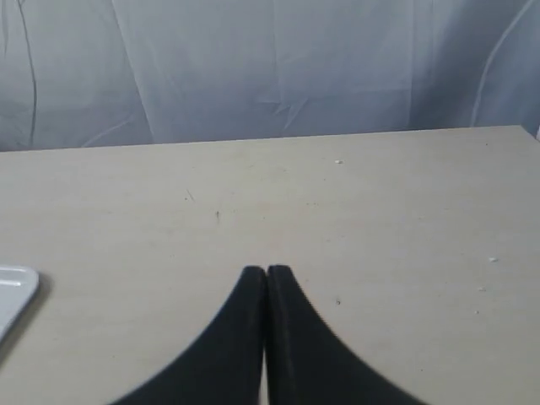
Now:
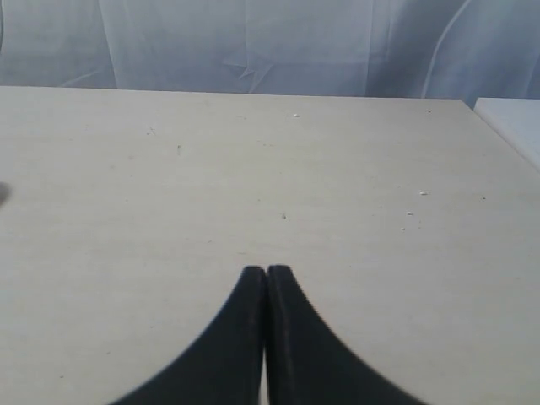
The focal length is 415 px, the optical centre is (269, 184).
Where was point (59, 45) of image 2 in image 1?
[91, 97]
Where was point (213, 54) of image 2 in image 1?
[245, 93]
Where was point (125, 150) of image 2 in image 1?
[162, 220]
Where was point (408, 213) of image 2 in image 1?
[478, 289]
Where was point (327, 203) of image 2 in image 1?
[383, 279]
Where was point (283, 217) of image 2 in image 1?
[336, 300]
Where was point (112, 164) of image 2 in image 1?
[151, 239]
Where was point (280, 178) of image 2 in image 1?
[327, 247]
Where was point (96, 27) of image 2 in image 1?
[126, 77]
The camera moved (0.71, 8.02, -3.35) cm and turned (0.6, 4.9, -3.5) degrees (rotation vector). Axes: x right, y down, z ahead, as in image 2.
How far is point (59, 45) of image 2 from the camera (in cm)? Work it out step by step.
In image 1: (91, 97)
Lens distortion: small
Corrected for the turn = (91, 97) rotated by (-0.6, -4.9, 3.5) degrees = (54, 86)
Shift in y = 86 − 45 = 41 px
Pixels from centre = 86 − 184 = -98 px
Depth = (focal length × move down − pixels from centre × move ahead) / shift = (415 × 8.02 − (-98) × (-3.35)) / 41 = (3328.3 − 328.3) / 41 = 3000 / 41 = 73.2 cm
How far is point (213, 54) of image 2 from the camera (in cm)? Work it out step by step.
In image 1: (245, 93)
Lens distortion: small
Corrected for the turn = (245, 93) rotated by (-0.6, -4.9, 3.5) degrees = (215, 94)
Shift in y = 94 − 54 = 40 px
Pixels from centre = 94 − 184 = -90 px
Depth = (focal length × move down − pixels from centre × move ahead) / shift = (415 × 8.02 − (-90) × (-3.35)) / 40 = (3328.3 − 301.5) / 40 = 3026.8 / 40 = 75.7 cm
